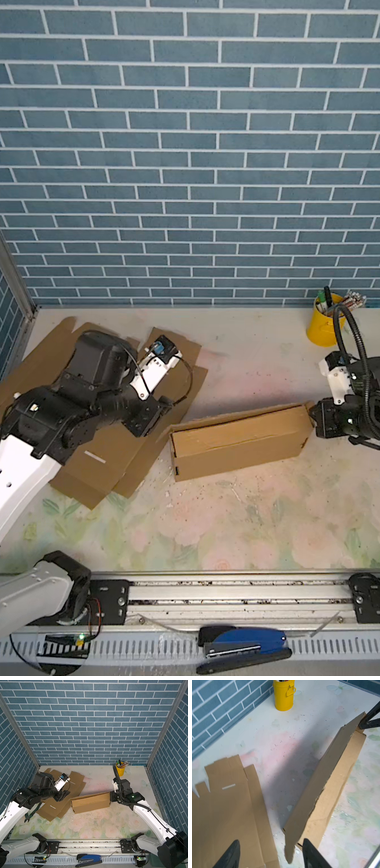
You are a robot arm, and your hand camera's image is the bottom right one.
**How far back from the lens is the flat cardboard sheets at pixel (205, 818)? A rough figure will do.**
about 35 cm

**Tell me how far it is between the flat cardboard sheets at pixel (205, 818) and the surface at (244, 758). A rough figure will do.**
about 27 cm

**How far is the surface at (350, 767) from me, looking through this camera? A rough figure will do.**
about 26 cm

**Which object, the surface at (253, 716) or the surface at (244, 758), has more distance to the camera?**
the surface at (253, 716)

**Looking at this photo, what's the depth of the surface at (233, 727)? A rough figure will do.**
about 52 cm

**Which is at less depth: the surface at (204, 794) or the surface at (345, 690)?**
the surface at (204, 794)

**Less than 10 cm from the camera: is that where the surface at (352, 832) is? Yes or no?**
no

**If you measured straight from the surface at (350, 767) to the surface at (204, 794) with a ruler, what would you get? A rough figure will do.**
about 50 cm

